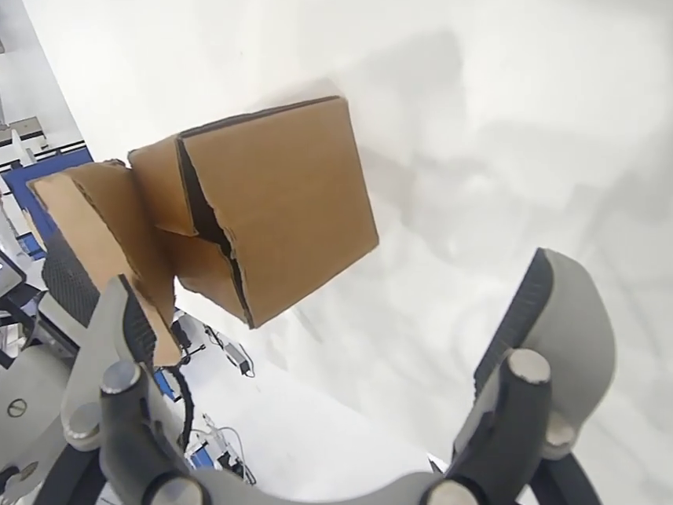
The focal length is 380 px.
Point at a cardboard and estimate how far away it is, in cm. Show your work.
Location: (254, 209)
Endpoints: (185, 132), (244, 321)
Apparent span = √((244 − 185)² + (321 − 132)²) = 198 px
Physical span ≈ 7.9 cm
Depth = focal length × physical span / apparent span = 380 × 7.9 / 198 = 15.2 cm
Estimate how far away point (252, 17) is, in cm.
19.4
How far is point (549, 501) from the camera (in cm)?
7.7
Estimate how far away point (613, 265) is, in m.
0.121
